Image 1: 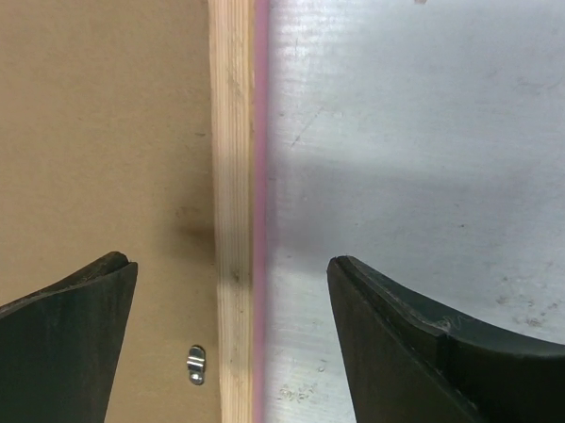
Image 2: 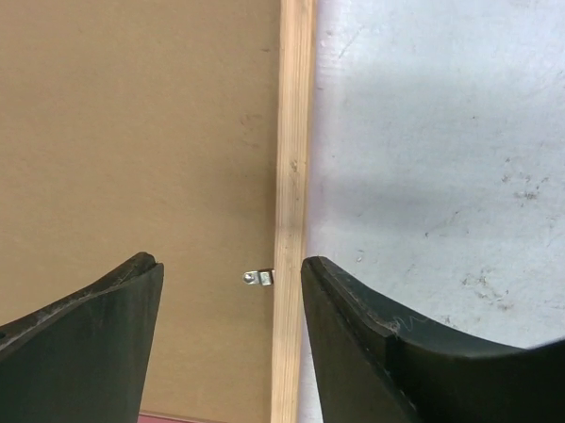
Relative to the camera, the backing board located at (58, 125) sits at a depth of 21.7 cm.
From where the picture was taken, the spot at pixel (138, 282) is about 11.3 cm away.
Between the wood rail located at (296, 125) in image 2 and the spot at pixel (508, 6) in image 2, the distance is 10.4 cm.
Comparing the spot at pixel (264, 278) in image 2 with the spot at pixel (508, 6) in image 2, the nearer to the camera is the spot at pixel (508, 6) in image 2.
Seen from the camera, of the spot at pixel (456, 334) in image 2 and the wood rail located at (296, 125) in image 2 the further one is the wood rail located at (296, 125) in image 2.
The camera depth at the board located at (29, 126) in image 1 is 17.3 cm.
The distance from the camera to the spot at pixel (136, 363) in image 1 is 20.8 cm.
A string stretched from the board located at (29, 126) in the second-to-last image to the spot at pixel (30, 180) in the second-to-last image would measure 2.6 cm.
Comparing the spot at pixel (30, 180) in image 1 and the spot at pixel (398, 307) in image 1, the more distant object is the spot at pixel (30, 180) in image 1.
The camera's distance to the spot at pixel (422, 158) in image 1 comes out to 15.2 cm.
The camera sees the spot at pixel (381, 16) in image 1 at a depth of 13.9 cm.
